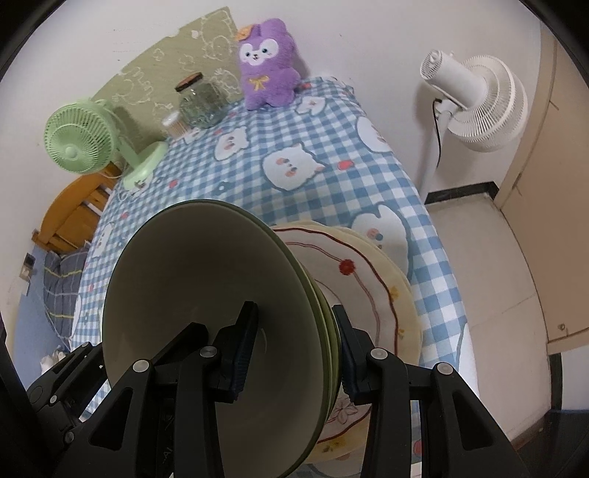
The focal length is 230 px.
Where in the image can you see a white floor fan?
[475, 99]

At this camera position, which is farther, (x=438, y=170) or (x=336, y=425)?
(x=438, y=170)

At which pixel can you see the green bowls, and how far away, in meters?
[206, 294], 0.129 meters

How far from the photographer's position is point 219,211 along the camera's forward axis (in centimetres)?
9.1

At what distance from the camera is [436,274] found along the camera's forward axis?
0.617 ft

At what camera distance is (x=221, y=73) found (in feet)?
1.365

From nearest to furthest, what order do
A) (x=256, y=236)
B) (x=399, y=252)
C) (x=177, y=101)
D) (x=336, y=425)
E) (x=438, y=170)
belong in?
(x=256, y=236) < (x=336, y=425) < (x=399, y=252) < (x=177, y=101) < (x=438, y=170)

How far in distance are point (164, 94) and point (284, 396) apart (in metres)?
0.682

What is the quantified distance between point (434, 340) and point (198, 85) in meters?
0.601

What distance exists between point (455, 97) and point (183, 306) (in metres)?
0.631

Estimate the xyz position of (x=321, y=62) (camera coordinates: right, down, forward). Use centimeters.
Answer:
(7.3, -48.0, 41.9)

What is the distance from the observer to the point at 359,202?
0.820ft

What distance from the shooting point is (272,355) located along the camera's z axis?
11.6cm

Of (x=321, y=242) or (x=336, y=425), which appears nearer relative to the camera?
(x=336, y=425)

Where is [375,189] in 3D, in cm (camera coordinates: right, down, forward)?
(9.9, -7.5, 25.1)

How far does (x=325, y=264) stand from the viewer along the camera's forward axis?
178 mm

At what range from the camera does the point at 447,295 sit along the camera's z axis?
17.6 cm

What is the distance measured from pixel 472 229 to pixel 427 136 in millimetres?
569

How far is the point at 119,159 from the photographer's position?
0.551 meters
